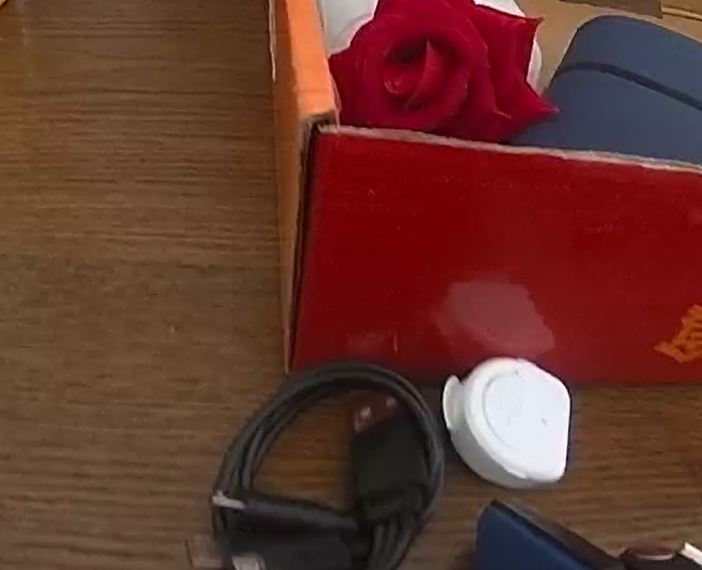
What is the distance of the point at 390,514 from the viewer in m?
0.148

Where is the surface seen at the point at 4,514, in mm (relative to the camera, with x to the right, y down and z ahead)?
(-69, 47, 148)

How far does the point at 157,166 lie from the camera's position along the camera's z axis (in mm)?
229

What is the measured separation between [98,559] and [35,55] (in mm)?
195

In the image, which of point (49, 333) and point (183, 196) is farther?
point (183, 196)

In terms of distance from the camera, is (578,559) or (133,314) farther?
(133,314)

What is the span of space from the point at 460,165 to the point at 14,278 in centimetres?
12.0

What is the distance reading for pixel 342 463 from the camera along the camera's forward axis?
168 mm

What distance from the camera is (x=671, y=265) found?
0.516ft

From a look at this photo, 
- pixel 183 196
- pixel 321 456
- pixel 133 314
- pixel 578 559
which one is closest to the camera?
pixel 578 559

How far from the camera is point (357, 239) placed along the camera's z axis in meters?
0.147

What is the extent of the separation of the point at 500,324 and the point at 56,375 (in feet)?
0.326

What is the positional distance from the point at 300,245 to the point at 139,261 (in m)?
0.068

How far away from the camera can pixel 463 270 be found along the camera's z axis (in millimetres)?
155

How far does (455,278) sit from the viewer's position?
0.156 m

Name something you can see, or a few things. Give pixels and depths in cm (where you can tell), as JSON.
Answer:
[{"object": "dark case", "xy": [649, 96], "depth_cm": 21.5}, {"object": "coiled black cable", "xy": [326, 489]}, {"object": "white round plug", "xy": [506, 421], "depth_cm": 16.5}]

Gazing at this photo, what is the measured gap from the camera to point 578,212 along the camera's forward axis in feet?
0.474

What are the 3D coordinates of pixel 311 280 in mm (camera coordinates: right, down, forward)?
(-8, -1, 155)
